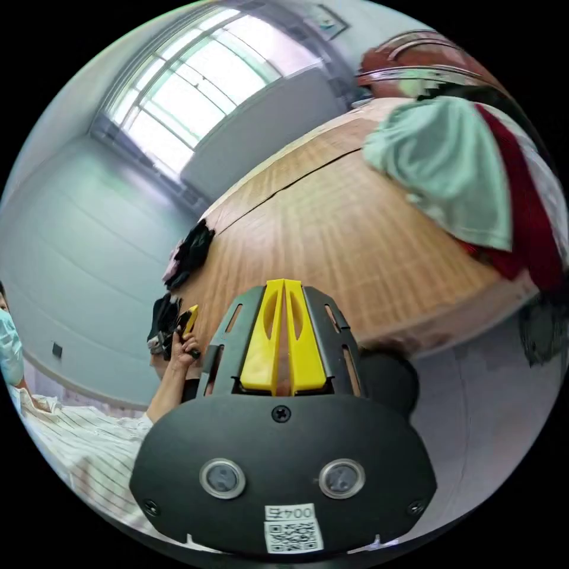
Prompt: Judging by depth only, is point (316, 272) nearer to the viewer than point (219, 154)? Yes or no?
Response: Yes

Prompt: whats closer to the camera point (255, 217) or point (425, 296)
Use a full sentence.
Response: Between point (255, 217) and point (425, 296), the one more in the foreground is point (425, 296).

Prompt: Point (428, 282) — depth? Use a full sentence.
Response: From the lens, point (428, 282) is about 29.7 centimeters away.

Prompt: am i right that point (163, 182) is further from camera than point (347, 229)
Yes or no?
Response: Yes

